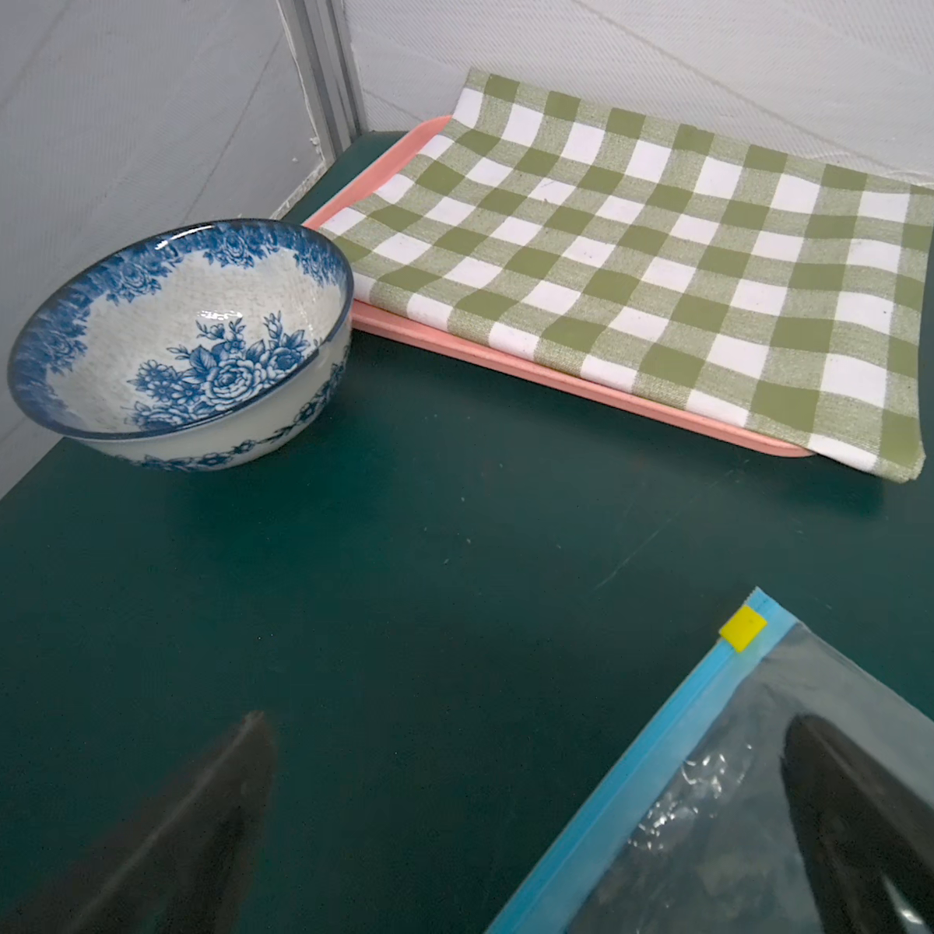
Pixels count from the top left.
> What is the separation between the fingertips and the blue strip located at (557, 886)? A rough figure will do.
around 0.07 metres
